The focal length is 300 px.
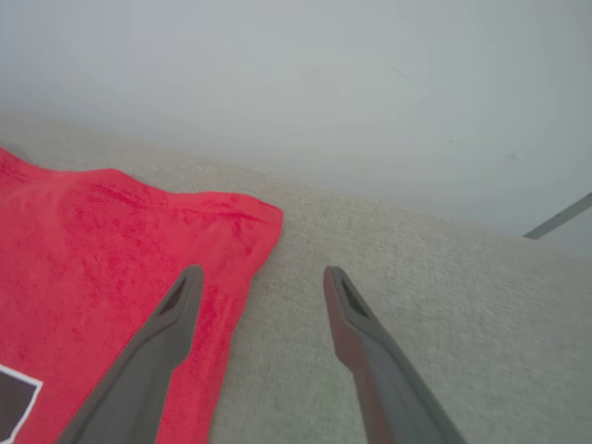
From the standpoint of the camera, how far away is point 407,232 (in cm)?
25.2

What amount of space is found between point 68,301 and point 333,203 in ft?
0.668

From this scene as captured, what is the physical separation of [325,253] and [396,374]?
0.519ft

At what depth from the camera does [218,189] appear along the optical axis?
0.828ft

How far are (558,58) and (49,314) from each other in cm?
40.0

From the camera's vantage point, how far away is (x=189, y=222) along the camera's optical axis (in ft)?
0.732

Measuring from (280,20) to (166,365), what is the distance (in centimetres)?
28.0

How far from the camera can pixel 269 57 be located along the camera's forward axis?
0.289 m

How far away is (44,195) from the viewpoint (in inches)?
8.28

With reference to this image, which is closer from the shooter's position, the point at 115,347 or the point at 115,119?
the point at 115,347

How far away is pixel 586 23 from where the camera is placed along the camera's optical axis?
8.61 inches

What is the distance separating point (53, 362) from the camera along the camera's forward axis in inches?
6.17

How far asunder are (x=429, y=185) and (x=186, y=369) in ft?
1.126

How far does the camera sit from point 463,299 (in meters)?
0.225

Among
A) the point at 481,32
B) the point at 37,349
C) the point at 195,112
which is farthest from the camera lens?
the point at 195,112

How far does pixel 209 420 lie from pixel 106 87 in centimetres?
39.3

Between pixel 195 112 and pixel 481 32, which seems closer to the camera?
pixel 481 32

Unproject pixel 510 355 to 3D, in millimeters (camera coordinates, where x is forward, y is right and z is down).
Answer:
(209, 137, 86)

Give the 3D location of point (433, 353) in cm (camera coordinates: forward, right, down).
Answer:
(20.0, 8.5, 8.2)

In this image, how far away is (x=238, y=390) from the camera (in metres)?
0.168

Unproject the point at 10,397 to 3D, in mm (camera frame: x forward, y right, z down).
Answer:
(145, -157, 97)

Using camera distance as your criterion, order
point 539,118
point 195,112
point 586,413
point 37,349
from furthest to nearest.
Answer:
point 195,112 > point 539,118 > point 586,413 > point 37,349
